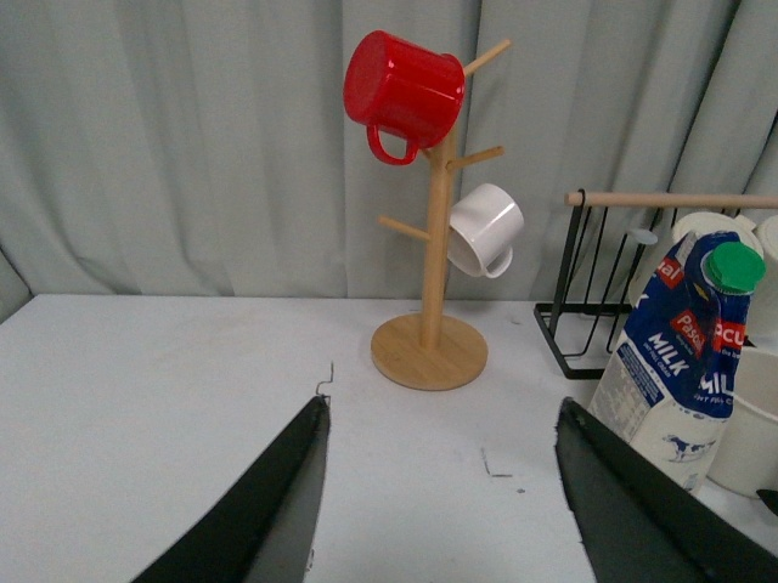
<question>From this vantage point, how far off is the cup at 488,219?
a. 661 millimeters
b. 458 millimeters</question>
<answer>b</answer>
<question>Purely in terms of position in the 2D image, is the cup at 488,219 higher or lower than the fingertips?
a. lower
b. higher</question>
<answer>b</answer>
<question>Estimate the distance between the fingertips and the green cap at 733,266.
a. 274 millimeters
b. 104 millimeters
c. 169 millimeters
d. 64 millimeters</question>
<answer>a</answer>
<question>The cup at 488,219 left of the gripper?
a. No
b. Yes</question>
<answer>a</answer>
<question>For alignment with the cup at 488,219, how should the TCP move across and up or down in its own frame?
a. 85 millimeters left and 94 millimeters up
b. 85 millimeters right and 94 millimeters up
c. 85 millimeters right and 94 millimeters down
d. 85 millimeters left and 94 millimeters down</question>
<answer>c</answer>
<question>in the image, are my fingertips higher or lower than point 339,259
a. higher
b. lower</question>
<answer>b</answer>
